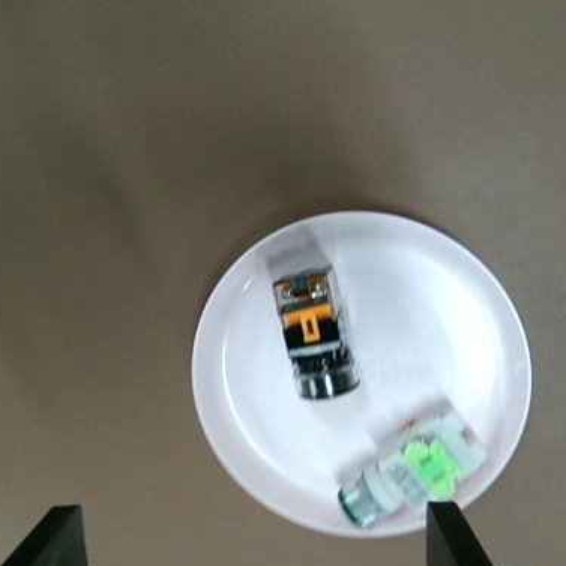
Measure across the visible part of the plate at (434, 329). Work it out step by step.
Actual size ≈ 18.3 cm
Edge pixels: (192, 374), (530, 374)
Size in the image = 530 − 192 = 338 px
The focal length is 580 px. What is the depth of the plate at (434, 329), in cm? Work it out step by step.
Depth = focal length × actual size ÷ size in the image = 580 × 18.3 ÷ 338 = 31.4 cm
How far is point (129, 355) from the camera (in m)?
0.350
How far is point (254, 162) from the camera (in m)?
0.317
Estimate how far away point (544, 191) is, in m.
0.297
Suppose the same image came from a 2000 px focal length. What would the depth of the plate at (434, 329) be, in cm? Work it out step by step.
Depth = focal length × actual size ÷ size in the image = 2000 × 18.3 ÷ 338 = 108.3 cm
